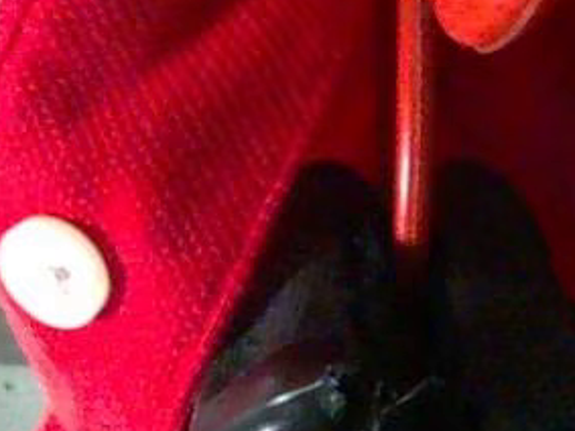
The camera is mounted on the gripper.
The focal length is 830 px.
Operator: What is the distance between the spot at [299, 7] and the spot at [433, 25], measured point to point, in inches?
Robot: 0.5 inches
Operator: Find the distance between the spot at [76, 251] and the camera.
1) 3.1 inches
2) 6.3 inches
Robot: 1
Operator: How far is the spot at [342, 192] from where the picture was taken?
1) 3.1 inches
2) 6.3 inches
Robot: 1
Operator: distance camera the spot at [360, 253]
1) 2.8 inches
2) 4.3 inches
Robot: 1
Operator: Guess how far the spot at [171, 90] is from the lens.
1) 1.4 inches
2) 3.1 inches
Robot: 2
